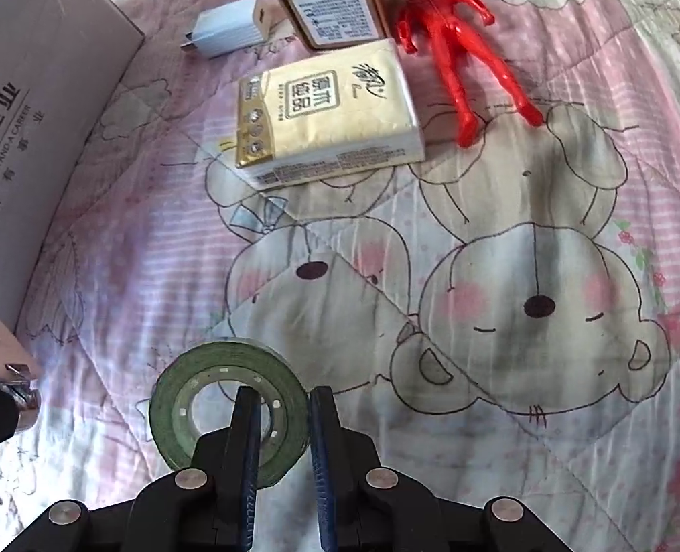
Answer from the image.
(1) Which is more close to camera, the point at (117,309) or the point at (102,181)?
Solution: The point at (117,309)
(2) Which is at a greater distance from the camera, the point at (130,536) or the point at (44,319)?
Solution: The point at (44,319)
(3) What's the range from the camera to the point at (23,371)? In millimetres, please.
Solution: Approx. 106 millimeters
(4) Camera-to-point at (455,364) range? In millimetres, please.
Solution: Approx. 135 millimeters
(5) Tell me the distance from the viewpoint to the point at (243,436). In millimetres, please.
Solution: Approx. 90 millimeters
